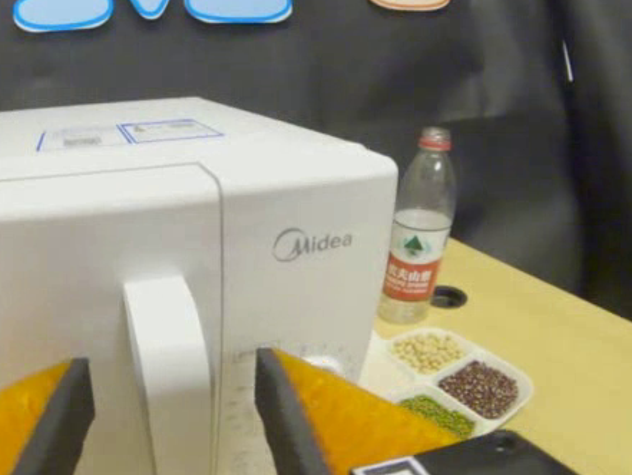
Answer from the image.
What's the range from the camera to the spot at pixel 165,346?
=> 128 millimeters
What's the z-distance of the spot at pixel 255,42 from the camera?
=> 517 millimeters
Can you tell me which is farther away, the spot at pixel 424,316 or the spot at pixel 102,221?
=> the spot at pixel 424,316
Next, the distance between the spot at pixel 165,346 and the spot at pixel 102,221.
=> 47 millimeters
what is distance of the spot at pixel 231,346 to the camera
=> 170 millimeters
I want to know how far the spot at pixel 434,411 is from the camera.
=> 359 millimeters
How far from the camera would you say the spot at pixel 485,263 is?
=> 646 millimeters
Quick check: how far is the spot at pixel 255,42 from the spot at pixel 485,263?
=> 470 millimeters
